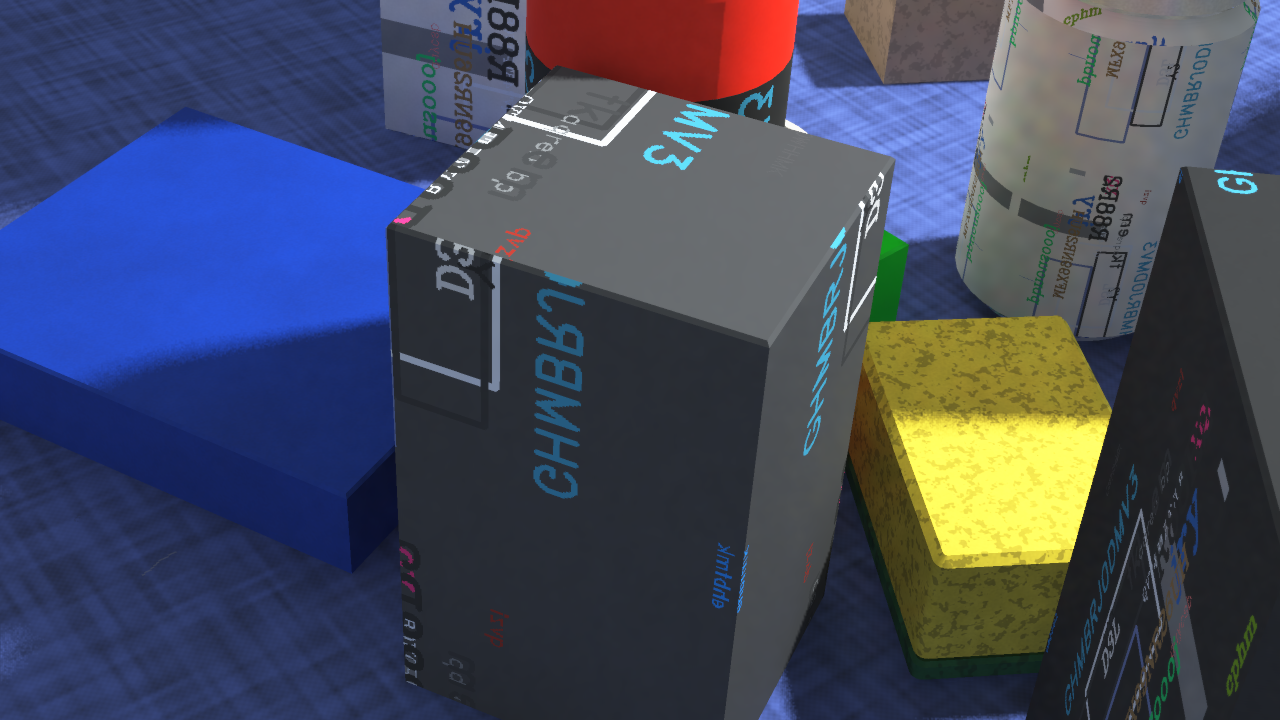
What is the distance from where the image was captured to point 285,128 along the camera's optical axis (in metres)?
0.579

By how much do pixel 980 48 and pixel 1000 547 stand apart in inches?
10.99

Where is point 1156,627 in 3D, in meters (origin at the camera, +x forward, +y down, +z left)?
(0.286, 0.043, -0.083)

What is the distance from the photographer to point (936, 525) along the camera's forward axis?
390 mm

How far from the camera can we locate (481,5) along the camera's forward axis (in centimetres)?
53.9

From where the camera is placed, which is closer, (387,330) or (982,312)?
(387,330)

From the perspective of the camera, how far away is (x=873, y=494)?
17.00 inches

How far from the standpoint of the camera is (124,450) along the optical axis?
0.439 m

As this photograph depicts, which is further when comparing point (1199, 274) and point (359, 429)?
point (359, 429)

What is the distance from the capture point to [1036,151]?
0.475m

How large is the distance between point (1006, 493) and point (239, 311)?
19.9 centimetres

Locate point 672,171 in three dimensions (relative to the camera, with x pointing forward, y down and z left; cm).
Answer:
(34.0, -3.6, -0.6)

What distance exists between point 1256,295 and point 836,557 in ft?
0.592

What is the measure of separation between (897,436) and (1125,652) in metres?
0.116

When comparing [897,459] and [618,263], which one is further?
[897,459]

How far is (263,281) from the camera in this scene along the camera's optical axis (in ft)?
1.540

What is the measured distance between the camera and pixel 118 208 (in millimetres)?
493
